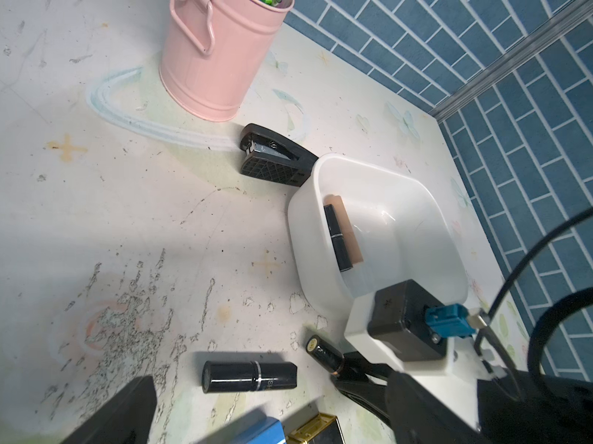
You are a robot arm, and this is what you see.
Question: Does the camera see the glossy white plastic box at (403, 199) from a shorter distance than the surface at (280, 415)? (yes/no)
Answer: no

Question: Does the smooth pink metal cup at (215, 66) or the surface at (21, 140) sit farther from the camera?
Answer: the smooth pink metal cup at (215, 66)

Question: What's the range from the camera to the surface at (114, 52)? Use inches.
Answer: 9.2 inches

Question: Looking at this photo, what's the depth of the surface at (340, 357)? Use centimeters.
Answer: 23.2 centimeters

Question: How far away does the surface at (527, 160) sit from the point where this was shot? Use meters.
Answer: 0.668 meters

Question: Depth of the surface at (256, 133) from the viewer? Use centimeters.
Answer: 26.9 centimeters

